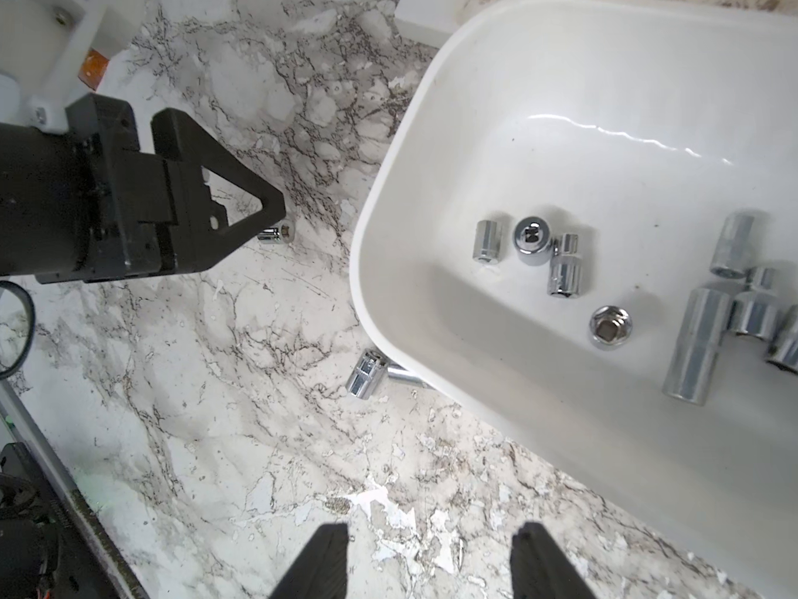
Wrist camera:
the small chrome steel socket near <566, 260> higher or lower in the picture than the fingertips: higher
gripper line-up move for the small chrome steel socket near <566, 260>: 3.0 in right, 1.0 in up
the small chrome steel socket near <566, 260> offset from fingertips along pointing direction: 5.3 in
